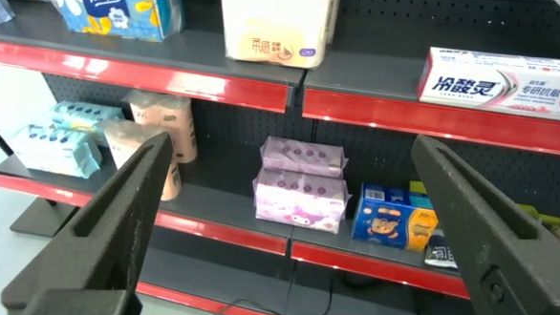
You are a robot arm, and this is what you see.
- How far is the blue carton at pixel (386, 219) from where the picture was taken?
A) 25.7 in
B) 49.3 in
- A
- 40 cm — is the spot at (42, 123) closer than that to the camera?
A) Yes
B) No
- B
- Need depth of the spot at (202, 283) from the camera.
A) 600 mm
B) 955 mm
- B
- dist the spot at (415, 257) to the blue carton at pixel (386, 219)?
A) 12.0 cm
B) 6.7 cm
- A
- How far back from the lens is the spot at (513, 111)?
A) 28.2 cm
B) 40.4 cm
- B
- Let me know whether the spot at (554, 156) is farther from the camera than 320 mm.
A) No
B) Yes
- B
